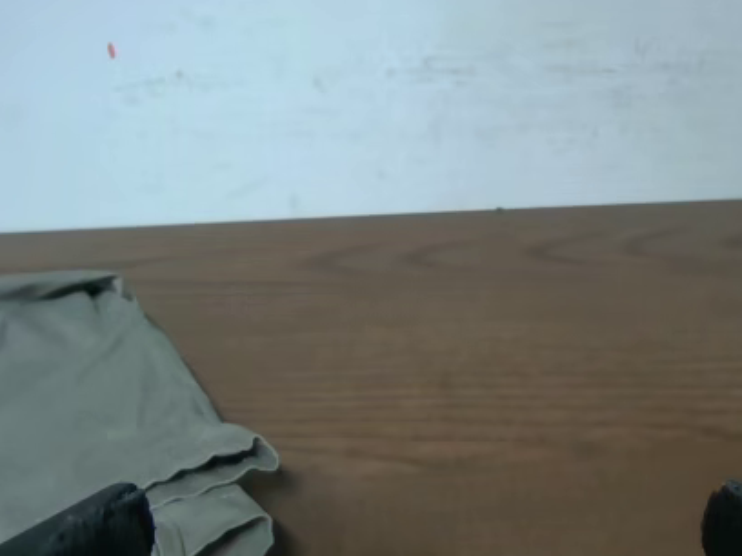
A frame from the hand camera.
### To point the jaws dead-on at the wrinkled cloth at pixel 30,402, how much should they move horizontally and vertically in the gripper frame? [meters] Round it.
Left by 0.19 meters; down by 0.09 meters.

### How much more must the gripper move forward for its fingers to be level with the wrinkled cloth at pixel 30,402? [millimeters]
157 millimeters.

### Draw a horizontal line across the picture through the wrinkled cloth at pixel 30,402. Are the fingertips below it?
Yes.

